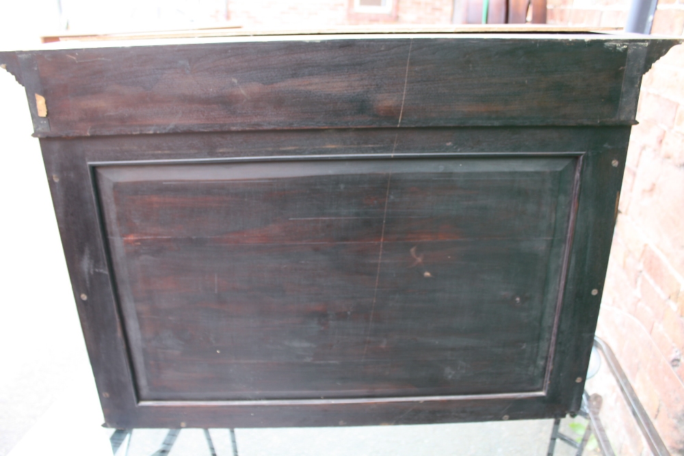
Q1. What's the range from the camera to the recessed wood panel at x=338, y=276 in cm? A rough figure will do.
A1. approximately 112 cm

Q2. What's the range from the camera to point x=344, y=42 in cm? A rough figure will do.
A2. approximately 98 cm

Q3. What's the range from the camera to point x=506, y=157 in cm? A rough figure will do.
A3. approximately 106 cm

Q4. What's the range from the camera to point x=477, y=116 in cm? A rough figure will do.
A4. approximately 103 cm

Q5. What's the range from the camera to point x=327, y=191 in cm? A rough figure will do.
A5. approximately 107 cm

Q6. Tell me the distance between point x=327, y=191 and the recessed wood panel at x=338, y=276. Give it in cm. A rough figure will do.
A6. approximately 16 cm

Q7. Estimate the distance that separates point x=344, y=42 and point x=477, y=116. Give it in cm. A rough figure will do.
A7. approximately 24 cm

